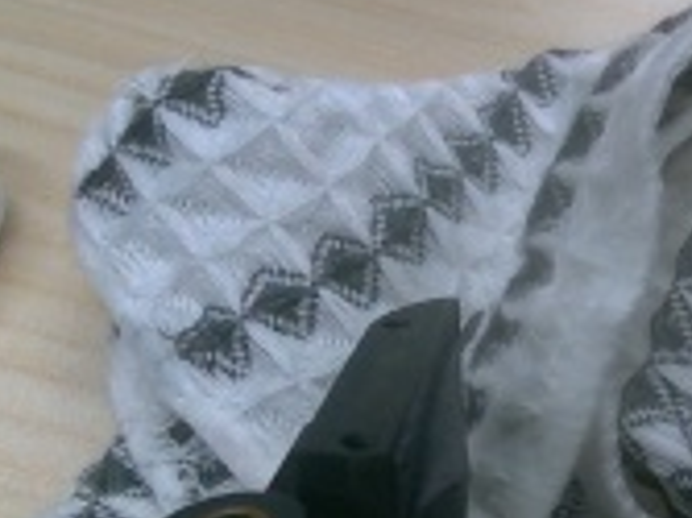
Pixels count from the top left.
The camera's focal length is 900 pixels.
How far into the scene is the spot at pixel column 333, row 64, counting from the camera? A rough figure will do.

8 inches

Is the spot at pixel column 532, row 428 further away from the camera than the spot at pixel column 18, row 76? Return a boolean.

false

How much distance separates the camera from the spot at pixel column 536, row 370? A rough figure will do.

4 inches

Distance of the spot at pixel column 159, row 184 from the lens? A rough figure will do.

6 inches

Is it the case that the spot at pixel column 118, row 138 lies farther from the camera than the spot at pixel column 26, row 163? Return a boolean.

false

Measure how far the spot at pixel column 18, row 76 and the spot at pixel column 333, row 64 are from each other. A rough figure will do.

3 inches

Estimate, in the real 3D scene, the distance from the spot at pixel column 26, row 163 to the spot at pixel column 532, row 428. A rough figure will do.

6 inches

